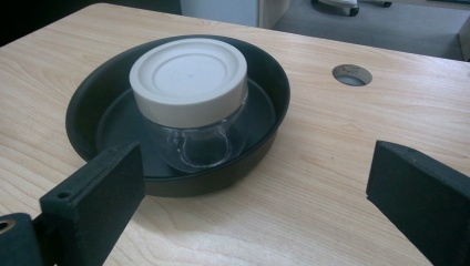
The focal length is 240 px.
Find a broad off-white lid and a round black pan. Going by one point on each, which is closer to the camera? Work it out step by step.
Broad off-white lid: pixel (190, 78), depth ≈ 16.5 cm
Round black pan: pixel (101, 93), depth ≈ 25.4 cm
Depths: 16.5 < 25.4
Answer: broad off-white lid
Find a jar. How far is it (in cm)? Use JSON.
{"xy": [190, 105], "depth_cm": 13.8}
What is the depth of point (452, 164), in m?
0.22
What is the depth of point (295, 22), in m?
1.74
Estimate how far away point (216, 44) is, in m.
0.18
